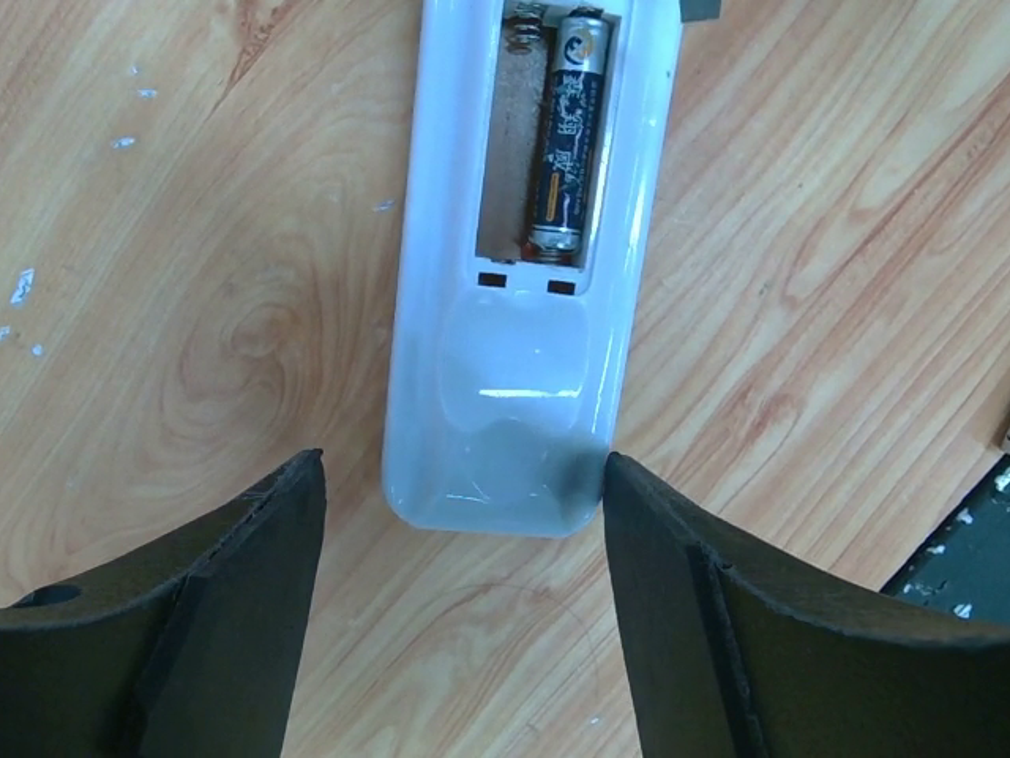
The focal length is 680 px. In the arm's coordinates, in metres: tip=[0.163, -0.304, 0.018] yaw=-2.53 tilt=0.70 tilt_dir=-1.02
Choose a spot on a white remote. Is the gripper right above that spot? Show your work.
White remote: pixel (515, 395)
Where the gripper would land: (463, 465)
Gap right in the picture ≈ 0.011 m
Gap up in the picture ≈ 0.017 m
Picture right, in the arm's axes = (cos(yaw), sin(yaw)) = (cos(-2.53), sin(-2.53)) = (-0.819, -0.574)
Picture up, in the arm's axes = (-sin(yaw), cos(yaw)) = (0.574, -0.819)
Move = gap right × picture right + gap up × picture up = 0.011 × (-0.819, -0.574) + 0.017 × (0.574, -0.819) = (0.001, -0.020) m
Goal = tip + move = (0.163, -0.304) + (0.001, -0.020) = (0.164, -0.324) m
Distance to move = √(0.001² + (-0.020)²) = 0.02002 m
Lined up (within 0.02 m)? 0.02002 ≥ 0.02, so no
